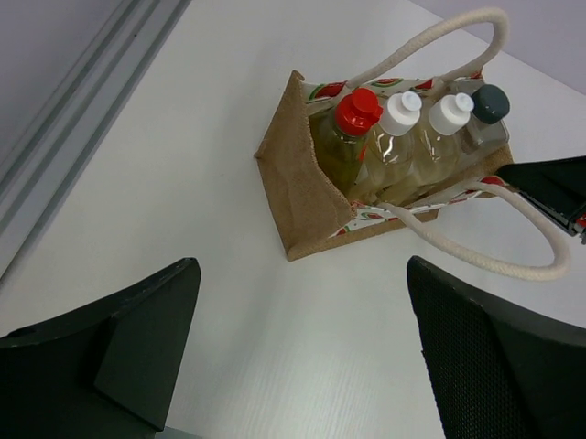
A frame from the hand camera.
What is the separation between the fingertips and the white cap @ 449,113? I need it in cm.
23.0 centimetres.
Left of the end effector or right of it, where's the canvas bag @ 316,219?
Right.
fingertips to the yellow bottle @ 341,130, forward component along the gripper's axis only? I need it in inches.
5.6 inches.
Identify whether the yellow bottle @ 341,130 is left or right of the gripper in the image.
Right.
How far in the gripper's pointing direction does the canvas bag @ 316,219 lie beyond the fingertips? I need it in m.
0.129 metres.
